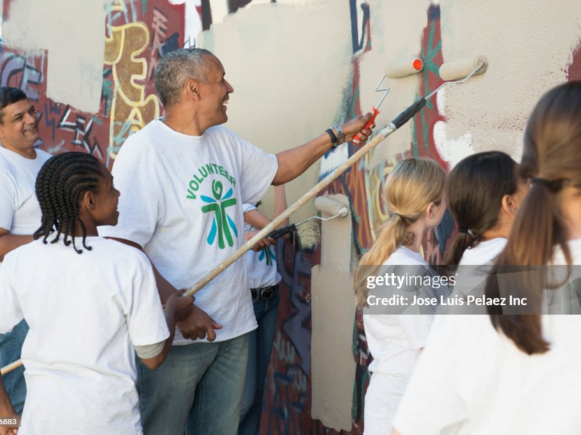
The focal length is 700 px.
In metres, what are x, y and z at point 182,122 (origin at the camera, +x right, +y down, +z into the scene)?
(-0.42, -0.37, 2.70)

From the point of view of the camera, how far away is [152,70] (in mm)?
5035

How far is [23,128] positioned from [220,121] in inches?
46.2

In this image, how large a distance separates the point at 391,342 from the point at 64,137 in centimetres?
458

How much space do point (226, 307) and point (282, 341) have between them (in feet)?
4.61

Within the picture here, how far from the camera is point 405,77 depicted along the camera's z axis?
9.52 ft

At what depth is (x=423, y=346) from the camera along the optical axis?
205cm

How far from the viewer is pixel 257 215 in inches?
142

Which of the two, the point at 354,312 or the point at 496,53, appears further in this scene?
the point at 354,312

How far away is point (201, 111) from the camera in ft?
8.87

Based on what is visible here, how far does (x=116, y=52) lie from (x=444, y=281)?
390 cm

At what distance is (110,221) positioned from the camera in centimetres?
223

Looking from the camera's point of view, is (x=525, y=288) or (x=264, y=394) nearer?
(x=525, y=288)

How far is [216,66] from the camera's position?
2.74 m

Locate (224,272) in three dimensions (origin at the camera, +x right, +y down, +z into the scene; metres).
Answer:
(-0.26, 0.22, 2.73)

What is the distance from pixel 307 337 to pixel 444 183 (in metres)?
1.76

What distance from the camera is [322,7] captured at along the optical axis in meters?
3.45

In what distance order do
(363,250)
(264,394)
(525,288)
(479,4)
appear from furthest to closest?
(264,394) → (363,250) → (479,4) → (525,288)

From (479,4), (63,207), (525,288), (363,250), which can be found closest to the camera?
(525,288)

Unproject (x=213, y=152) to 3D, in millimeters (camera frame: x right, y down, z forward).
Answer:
(-303, -258, 2777)

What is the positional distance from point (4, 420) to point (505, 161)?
70.4 inches

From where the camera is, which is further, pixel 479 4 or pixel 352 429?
pixel 352 429

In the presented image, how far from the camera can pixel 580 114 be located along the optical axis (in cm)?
107
